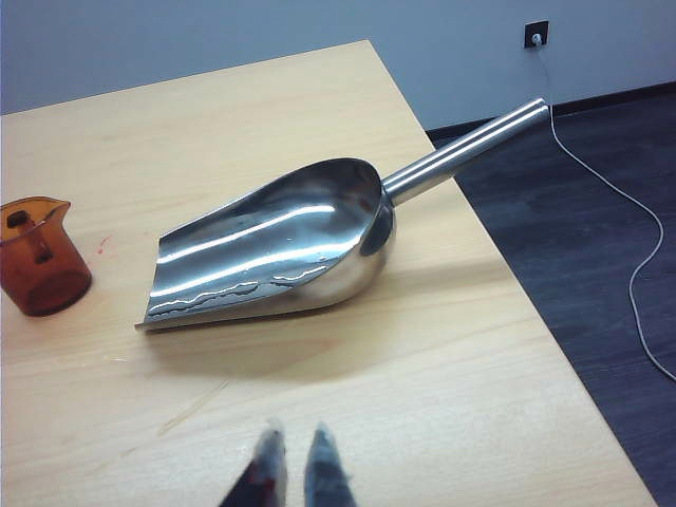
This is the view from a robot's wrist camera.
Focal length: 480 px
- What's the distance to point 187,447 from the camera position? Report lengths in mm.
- Roughly 229 mm.
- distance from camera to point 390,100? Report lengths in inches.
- Roughly 20.7 in.
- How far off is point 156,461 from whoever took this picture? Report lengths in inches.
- Roughly 8.9 in.
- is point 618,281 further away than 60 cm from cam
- Yes.
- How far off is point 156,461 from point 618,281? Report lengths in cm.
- Roughly 138.0 cm.
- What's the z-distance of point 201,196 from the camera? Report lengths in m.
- Roughly 0.421 m.
